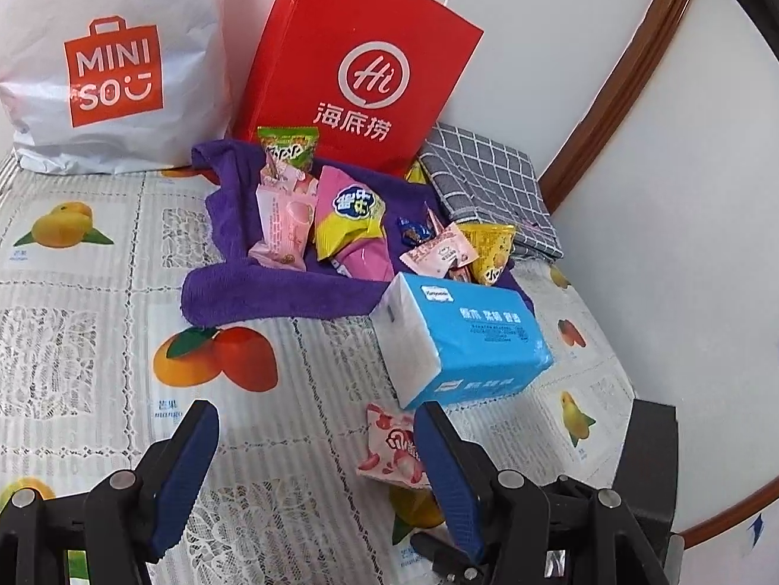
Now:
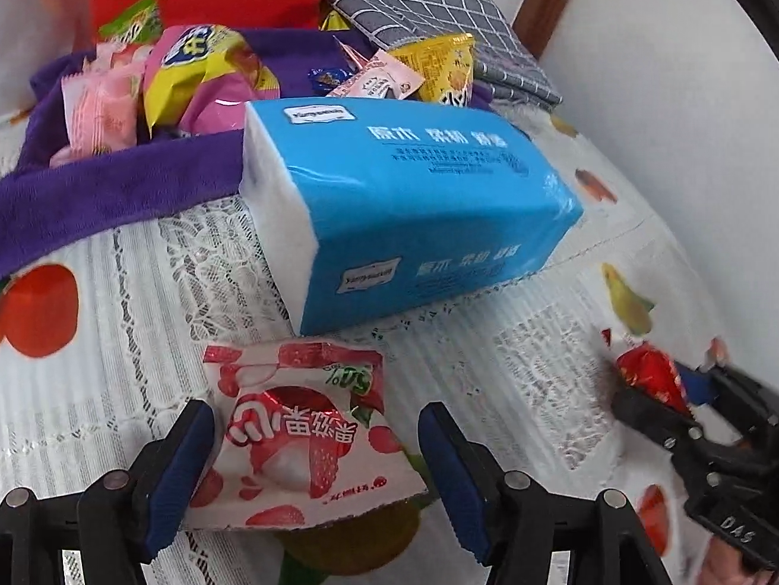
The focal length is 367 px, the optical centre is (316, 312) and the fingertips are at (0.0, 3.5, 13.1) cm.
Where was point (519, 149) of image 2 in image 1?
[526, 323]
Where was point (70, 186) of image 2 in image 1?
[281, 286]
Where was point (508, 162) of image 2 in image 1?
[519, 333]
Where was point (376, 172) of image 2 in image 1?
[463, 338]
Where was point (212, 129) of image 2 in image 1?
[363, 272]
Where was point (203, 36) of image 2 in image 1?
[367, 201]
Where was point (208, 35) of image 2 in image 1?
[371, 203]
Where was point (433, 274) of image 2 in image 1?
[471, 388]
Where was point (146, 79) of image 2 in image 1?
[318, 212]
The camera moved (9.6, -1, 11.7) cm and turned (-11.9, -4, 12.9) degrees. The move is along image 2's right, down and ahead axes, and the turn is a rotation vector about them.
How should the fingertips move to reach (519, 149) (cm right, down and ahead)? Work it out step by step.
Match in image 1: (526, 323)
Lens distortion: too large to triangulate
Depth by eye ≈ 15.1 cm
Right of the camera ≈ 10.3 cm
Down from the camera ≈ -8.3 cm
Offset = (right, down, depth) - fingertips = (10.3, -8.3, 15.1) - (0.0, 3.5, 13.1) = (10.3, -11.8, 2.0) cm
Would closing now pinch that exact spot? no
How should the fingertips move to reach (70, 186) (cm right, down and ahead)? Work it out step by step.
Match in image 1: (281, 286)
Lens distortion: too large to triangulate
Depth by eye ≈ 13.2 cm
Right of the camera ≈ -11.2 cm
Down from the camera ≈ -5.7 cm
Offset = (right, down, depth) - fingertips = (-11.2, -5.7, 13.2) - (0.0, 3.5, 13.1) = (-11.2, -9.2, 0.1) cm
Would closing now pinch that exact spot? no
